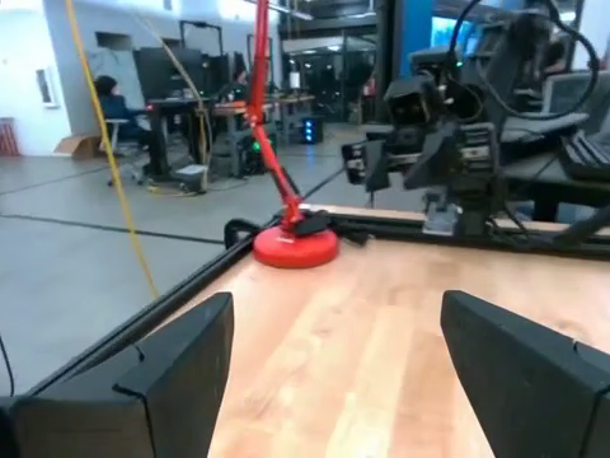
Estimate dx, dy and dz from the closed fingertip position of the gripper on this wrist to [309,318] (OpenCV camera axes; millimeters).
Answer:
(-3, 92, 408)

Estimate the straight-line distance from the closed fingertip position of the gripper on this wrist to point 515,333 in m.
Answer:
0.045

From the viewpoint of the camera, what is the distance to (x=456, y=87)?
49.9cm

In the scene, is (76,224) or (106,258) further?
(76,224)

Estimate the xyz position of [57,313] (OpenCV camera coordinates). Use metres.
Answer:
(-1.258, 0.430, 2.054)

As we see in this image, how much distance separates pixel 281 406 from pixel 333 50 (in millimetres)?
5516

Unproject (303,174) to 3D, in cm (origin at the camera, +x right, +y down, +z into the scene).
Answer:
(-2.2, -55.6, 426.0)

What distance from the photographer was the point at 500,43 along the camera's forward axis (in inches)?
23.39

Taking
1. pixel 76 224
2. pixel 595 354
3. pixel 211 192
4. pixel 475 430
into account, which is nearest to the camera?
pixel 595 354

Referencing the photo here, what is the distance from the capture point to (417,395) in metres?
0.387

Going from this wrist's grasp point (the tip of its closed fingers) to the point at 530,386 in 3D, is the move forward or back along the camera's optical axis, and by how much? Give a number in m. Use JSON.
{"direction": "back", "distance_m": 0.037}

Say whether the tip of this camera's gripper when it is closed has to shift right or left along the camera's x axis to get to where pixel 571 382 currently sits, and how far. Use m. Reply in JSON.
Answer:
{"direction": "right", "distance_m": 0.032}

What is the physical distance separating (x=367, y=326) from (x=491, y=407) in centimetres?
42.3

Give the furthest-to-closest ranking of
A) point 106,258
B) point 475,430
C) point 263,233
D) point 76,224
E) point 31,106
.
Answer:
point 31,106
point 76,224
point 106,258
point 263,233
point 475,430

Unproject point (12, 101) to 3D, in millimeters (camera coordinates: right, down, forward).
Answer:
(-4295, -1873, 5919)

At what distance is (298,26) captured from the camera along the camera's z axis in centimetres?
528.6

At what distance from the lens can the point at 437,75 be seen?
19.45 inches

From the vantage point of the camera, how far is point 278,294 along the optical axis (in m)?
0.577

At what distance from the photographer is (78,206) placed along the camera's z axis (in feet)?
12.693

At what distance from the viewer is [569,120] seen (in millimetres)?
1226

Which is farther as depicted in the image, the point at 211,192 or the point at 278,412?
the point at 211,192

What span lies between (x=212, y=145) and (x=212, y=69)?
33.88 inches

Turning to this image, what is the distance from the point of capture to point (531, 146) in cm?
110.9

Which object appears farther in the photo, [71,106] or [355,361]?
[71,106]

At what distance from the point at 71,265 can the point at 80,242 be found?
0.417 metres

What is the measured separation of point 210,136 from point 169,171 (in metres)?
0.577

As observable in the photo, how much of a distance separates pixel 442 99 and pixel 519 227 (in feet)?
1.120
